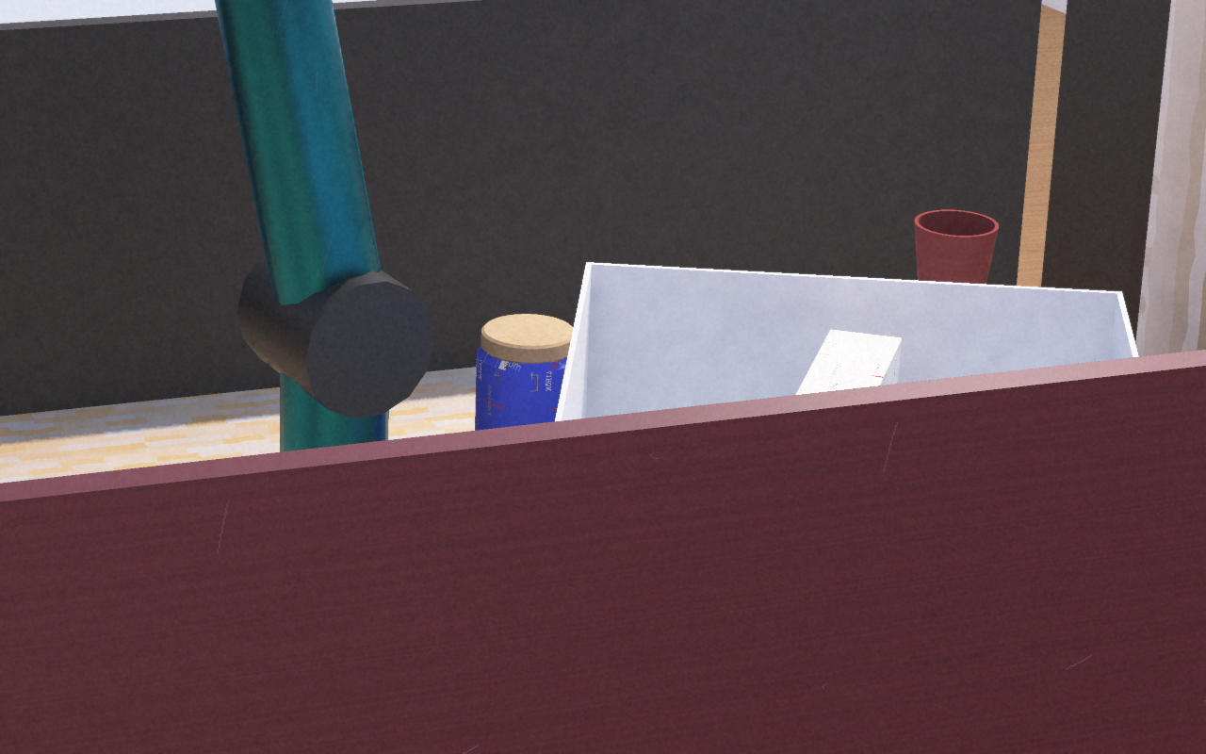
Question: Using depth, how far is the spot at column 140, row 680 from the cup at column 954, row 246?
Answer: 130 cm

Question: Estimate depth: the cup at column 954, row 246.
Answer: 265 cm

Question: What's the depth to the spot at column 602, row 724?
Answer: 157 cm

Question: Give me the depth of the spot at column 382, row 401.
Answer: 242 cm

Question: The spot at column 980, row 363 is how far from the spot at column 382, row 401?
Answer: 45 cm

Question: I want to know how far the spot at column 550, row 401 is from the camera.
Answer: 248 cm

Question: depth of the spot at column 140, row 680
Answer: 147 cm

